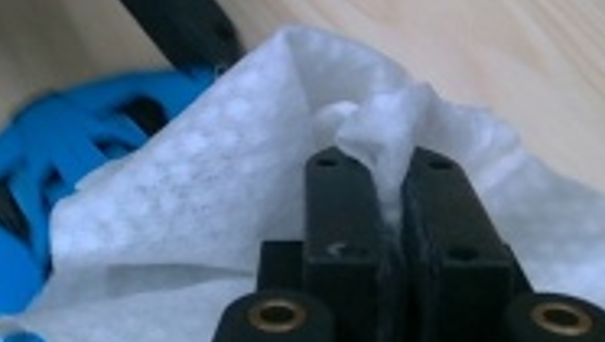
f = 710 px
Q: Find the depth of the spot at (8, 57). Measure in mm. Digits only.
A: 172
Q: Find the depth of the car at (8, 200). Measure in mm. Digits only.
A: 132
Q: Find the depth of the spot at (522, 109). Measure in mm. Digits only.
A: 164
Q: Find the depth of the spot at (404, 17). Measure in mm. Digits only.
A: 177
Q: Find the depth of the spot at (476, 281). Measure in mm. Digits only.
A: 70
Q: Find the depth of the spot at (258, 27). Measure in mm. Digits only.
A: 176
